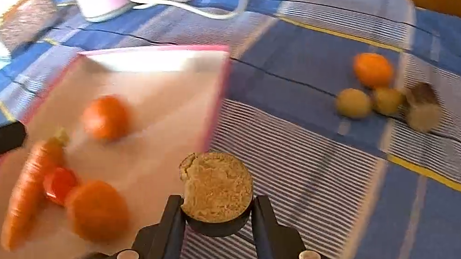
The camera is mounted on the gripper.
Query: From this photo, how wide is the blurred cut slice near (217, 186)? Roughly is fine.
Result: Roughly 3 centimeters.
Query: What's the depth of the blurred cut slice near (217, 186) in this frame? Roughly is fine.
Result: The depth is 11 centimeters.
